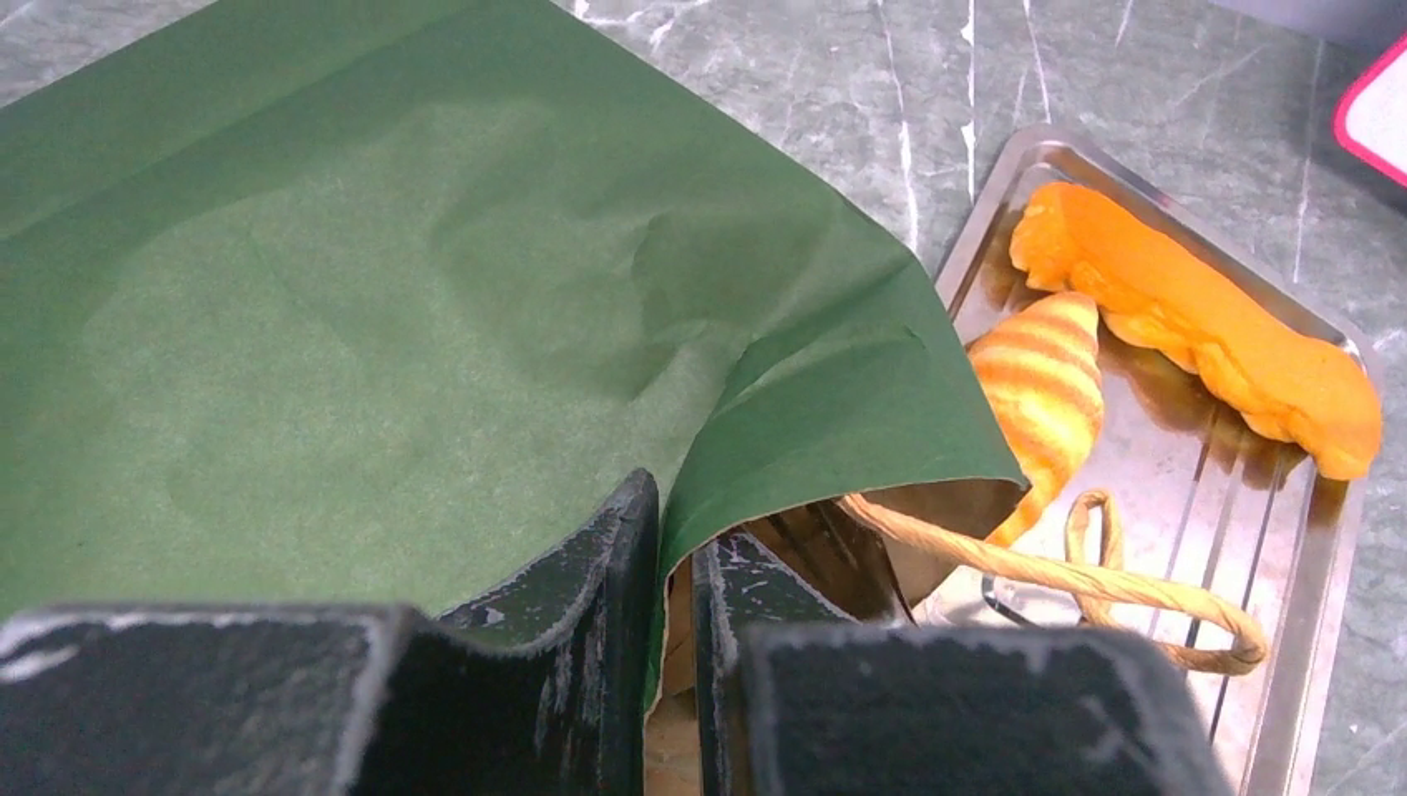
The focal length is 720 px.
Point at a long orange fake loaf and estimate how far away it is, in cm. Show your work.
Position in the image: (1301, 393)
Edges: (1025, 213), (1379, 442)
Size in pixels = sqrt((1379 - 1025)^2 + (442 - 213)^2) = 422 px
Real size: about 21.6 cm
Distance from the camera = focal length * real size / size in pixels = 720 * 21.6 / 422 = 36.9 cm
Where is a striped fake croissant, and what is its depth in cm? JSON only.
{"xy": [1032, 357], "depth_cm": 31.4}
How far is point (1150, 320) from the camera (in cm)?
35.9
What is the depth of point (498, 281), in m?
0.254
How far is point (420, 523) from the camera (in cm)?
23.7
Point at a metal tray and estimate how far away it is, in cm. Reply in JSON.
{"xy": [1238, 523], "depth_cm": 36.6}
